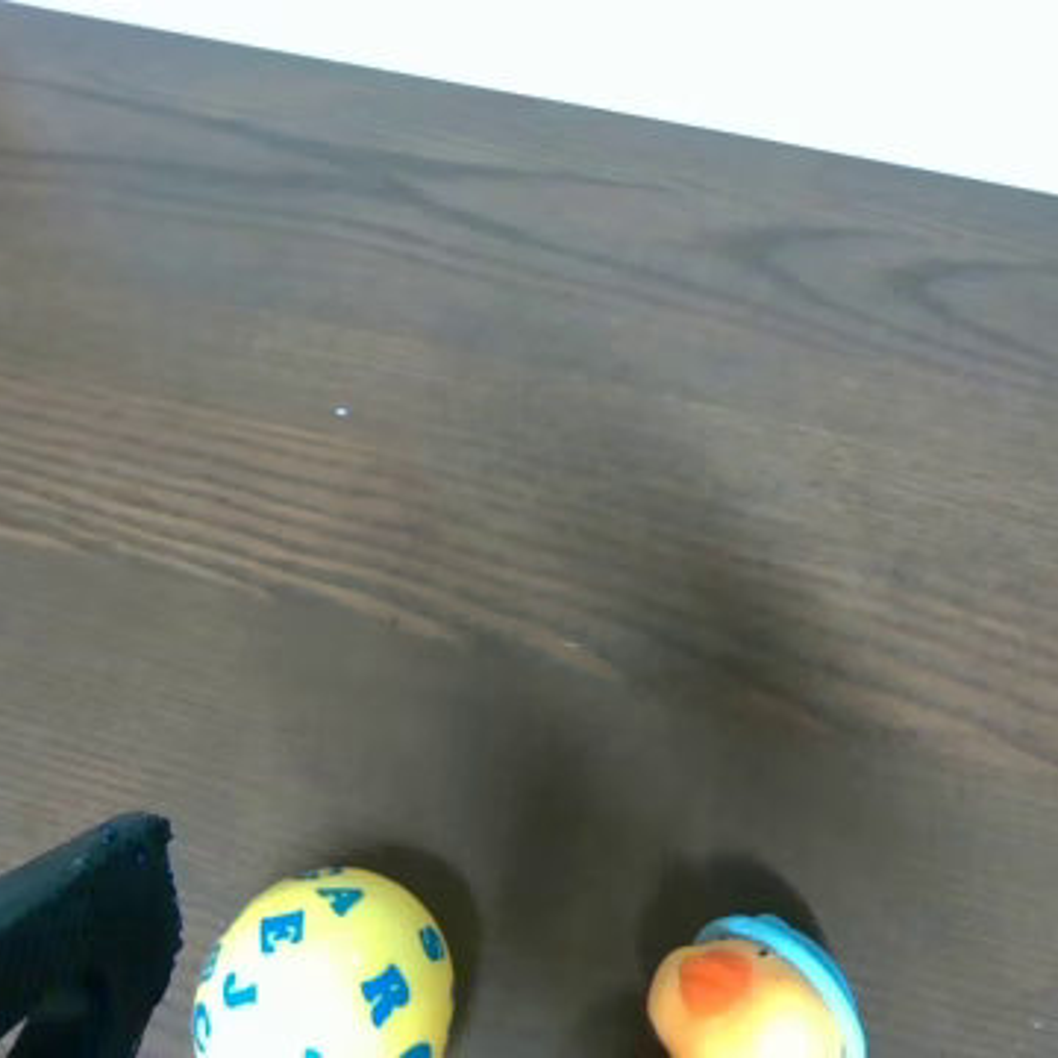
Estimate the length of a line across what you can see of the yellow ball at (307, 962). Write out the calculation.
Actual size ≈ 6.1 cm
Opposite edges: (207, 962), (451, 962)
Size in pixels = 451 - 207 = 244 px
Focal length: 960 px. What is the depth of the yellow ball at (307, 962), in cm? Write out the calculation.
Distance from the camera = focal length * actual size / size in pixels = 960 * 6.1 / 244 = 24.0 cm
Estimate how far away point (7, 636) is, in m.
0.345
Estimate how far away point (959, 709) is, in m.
0.352
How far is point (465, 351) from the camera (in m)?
0.439
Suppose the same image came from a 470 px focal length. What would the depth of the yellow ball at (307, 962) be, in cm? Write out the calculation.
Distance from the camera = focal length * actual size / size in pixels = 470 * 6.1 / 244 = 11.8 cm
